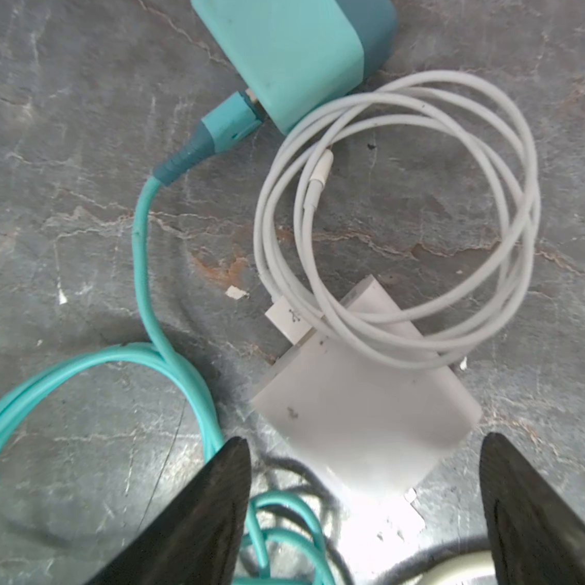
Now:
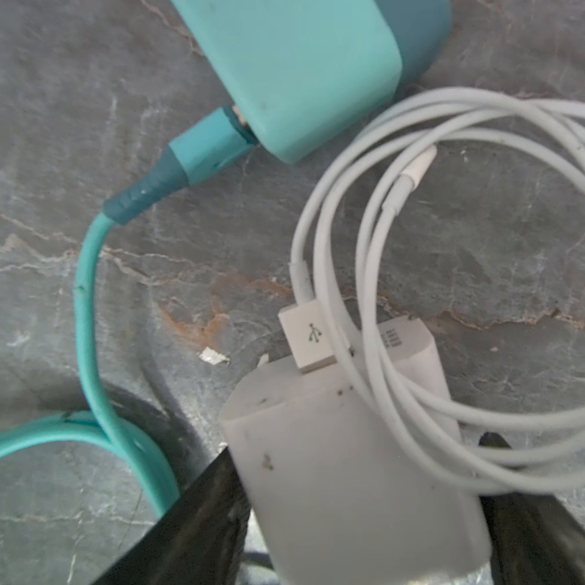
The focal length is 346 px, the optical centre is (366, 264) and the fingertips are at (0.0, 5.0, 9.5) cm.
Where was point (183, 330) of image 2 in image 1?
[211, 272]
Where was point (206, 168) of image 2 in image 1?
[227, 138]
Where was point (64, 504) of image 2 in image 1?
[122, 423]
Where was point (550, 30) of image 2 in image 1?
[478, 22]
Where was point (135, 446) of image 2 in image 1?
[180, 364]
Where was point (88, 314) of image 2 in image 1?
[143, 254]
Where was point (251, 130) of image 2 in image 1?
[260, 104]
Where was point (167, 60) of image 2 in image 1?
[191, 67]
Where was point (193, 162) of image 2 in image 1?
[218, 131]
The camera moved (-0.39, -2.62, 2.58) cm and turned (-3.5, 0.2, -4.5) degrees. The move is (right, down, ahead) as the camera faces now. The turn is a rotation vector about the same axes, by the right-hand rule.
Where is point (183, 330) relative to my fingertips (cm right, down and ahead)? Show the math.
In image 1: (211, 272)
Lens distortion: small
With the camera's turn undone = (211, 272) rotated by (3.5, -0.2, 4.5) degrees = (210, 239)
Shift in y = 239 - 330 = -91 px
Pixels from centre = 239 - 264 = -25 px
Depth = (focal length × move down - pixels from centre × move ahead) / shift = (346 × (-2.62) - (-25) × 2.58) / (-91) = (-906.52 - (-64.5)) / (-91) = -842.02 / (-91) = 9.3 cm
Right of the camera ≈ -4.9 cm
Down from the camera ≈ 1.6 cm
From the fingertips = (right, down, depth) - fingertips = (-4.9, 1.6, 9.3) - (0.0, 5.0, 9.5) = (-4.9, -3.4, -0.2) cm
Between the fingers? no
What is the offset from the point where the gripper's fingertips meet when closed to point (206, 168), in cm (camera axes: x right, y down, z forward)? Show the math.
In image 1: (227, 138)
Lens distortion: small, but non-square pixels can throw off triangulation
Estimated depth ≈ 8.1 cm
Right of the camera = (x - centre x) × depth / focal length = (206 - 366) × 8.1 / 346 = -3.7 cm
Down from the camera = (y - centre y) × depth / focal length = (168 - 264) × 8.1 / 346 = -2.2 cm
From the fingertips = (right, down, depth) - fingertips = (-3.7, -2.2, 8.1) - (0.0, 5.0, 9.5) = (-3.7, -7.2, -1.4) cm
Between the fingers? no
